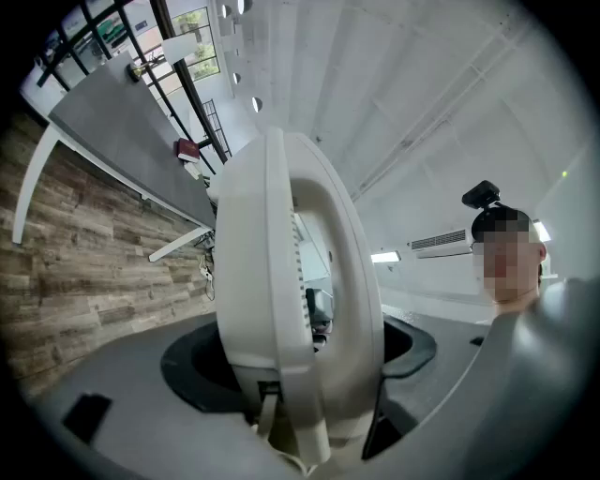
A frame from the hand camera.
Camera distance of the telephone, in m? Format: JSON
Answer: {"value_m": 0.06}
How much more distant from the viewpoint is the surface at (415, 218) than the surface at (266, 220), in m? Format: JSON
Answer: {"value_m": 2.04}
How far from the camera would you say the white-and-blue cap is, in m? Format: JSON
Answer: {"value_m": null}
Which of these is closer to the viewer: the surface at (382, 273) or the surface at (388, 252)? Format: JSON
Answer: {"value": "surface at (388, 252)"}
